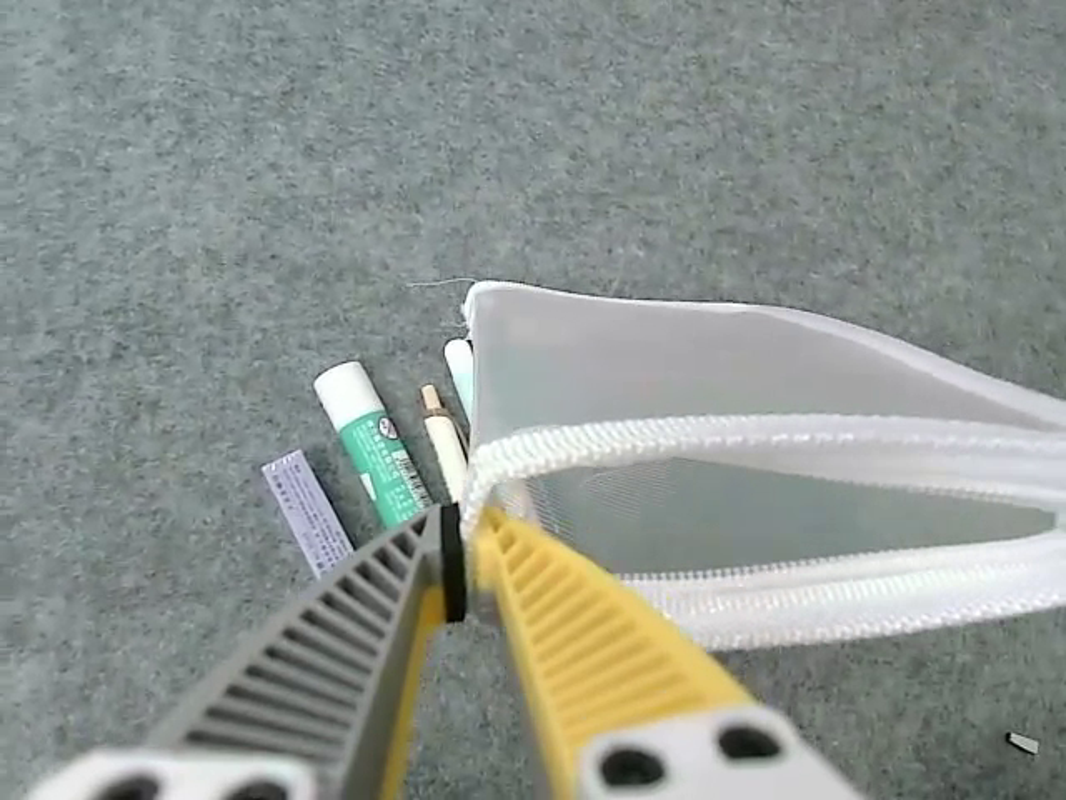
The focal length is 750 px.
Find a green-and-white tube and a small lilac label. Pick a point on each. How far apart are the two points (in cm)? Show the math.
Green-and-white tube: at (382, 450), depth ≈ 27.4 cm
Small lilac label: at (308, 514), depth ≈ 26.5 cm
Gap in the image plane ≈ 3.2 cm
Depth gap = 27.4 − 26.5 = 0.9 cm
Distance = √(gap in the image plane² + depth gap²) = √(3.2² + 0.9²) = 3.3 cm
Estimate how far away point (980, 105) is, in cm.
41.6
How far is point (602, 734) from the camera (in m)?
0.08
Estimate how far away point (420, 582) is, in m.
0.11
